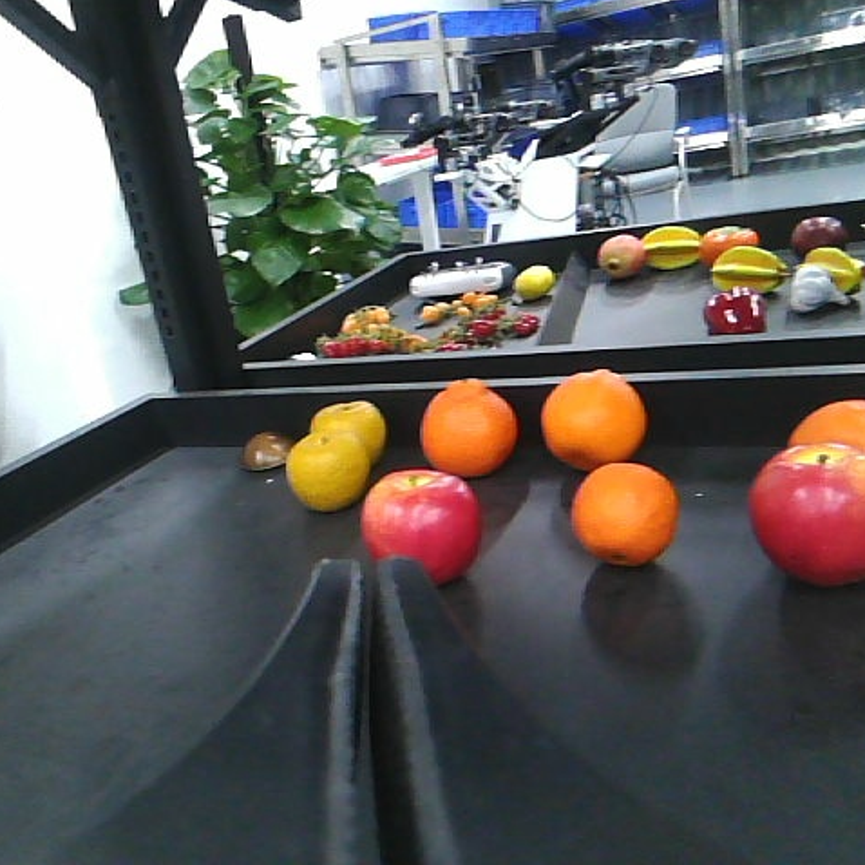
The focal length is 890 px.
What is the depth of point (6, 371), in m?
2.884
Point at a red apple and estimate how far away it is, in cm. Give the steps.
Pixel: (829, 503)
Edges: (829, 444), (829, 585)
Apparent span = 585 − 444 = 141 px
True span ≈ 9.5 cm
Depth = focal length × true span ÷ apparent span = 890 × 9.5 ÷ 141 = 60.0 cm
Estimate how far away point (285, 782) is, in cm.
6.8
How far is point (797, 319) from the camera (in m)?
1.167
